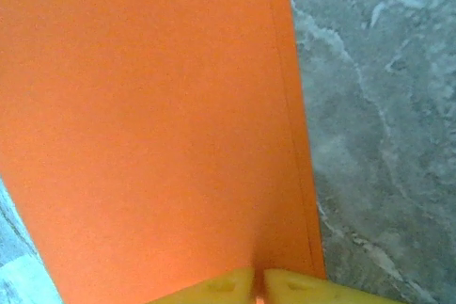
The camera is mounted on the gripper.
For the fingertips to meet the orange sheet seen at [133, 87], what sideways, vertical and forward/back shift is required?
a. 2.8 cm to the left / 5.0 cm up / 0.3 cm forward
b. 2.8 cm to the right / 5.0 cm down / 0.3 cm forward
c. 2.8 cm to the right / 5.0 cm up / 0.3 cm forward
d. 2.8 cm to the left / 5.0 cm down / 0.3 cm forward
a.
